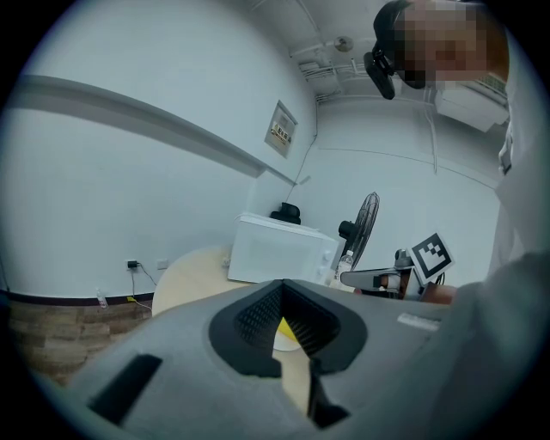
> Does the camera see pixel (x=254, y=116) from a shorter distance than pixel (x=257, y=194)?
yes
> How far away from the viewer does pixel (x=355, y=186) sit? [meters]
Depth: 1.5 m.
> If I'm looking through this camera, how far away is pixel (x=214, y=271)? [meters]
Estimated at 0.5 m.
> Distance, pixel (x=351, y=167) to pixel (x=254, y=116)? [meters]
Close to 1.3 m.
